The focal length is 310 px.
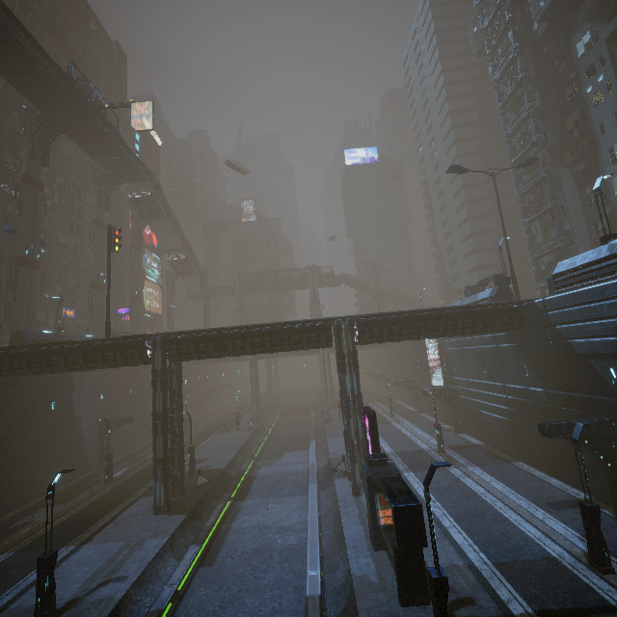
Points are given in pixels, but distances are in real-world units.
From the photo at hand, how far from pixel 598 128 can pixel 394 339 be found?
30.4 meters

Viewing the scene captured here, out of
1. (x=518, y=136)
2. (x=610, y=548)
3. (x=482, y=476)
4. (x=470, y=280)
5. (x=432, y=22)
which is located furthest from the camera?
(x=432, y=22)

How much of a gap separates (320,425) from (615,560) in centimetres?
3604

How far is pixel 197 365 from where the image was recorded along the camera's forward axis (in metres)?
63.6

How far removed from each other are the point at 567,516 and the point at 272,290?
63943mm

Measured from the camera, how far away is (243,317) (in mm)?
68312

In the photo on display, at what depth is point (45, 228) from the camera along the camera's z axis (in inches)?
1681

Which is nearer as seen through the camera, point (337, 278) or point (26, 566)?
point (26, 566)

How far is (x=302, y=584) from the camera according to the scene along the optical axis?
14672mm

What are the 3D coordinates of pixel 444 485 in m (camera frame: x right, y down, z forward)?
(9.40, 12.19, 21.27)

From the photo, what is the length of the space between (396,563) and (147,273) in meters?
69.1

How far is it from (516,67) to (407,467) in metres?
50.4

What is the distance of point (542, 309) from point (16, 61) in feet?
158

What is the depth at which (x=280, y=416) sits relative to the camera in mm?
58844

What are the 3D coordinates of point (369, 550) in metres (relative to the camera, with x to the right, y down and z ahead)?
(2.97, 11.78, 14.98)

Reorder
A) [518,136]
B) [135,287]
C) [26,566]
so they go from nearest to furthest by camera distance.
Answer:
1. [26,566]
2. [518,136]
3. [135,287]

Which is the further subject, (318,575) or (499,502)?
(499,502)

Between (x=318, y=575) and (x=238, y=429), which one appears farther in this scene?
(x=238, y=429)

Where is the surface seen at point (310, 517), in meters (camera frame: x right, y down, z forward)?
(0.15, 13.10, 19.36)

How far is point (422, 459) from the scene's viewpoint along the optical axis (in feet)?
87.3

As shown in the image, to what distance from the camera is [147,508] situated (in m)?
21.9

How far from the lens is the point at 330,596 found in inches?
537

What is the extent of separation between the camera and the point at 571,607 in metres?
10.9
